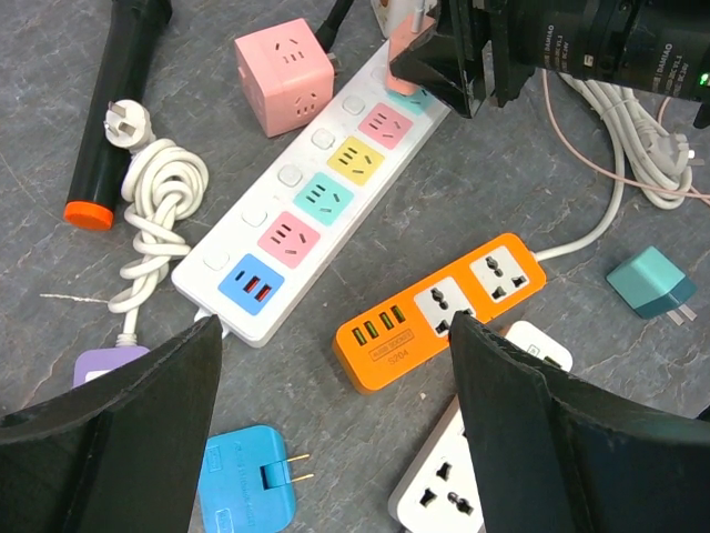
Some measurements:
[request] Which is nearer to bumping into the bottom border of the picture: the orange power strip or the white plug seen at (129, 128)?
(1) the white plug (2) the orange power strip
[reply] (2) the orange power strip
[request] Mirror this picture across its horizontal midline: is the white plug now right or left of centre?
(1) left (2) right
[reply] (1) left
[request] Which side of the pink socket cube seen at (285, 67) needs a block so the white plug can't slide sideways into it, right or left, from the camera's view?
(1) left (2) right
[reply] (1) left
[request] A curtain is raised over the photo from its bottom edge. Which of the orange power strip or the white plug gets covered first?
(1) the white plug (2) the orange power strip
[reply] (2) the orange power strip
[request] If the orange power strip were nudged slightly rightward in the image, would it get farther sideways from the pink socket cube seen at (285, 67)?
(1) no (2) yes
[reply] (2) yes
